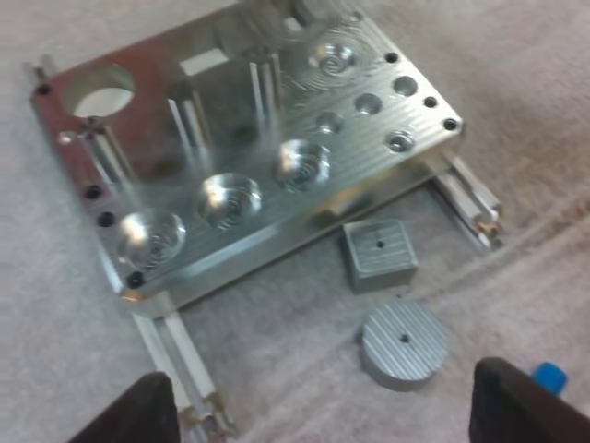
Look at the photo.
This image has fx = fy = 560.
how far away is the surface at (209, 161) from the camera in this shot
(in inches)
14.1 in
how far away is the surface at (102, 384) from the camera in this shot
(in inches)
13.8 in
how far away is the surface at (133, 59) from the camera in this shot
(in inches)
15.8 in
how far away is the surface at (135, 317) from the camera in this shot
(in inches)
13.6 in
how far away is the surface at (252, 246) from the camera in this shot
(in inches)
13.3 in
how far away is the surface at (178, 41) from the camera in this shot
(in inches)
16.2 in
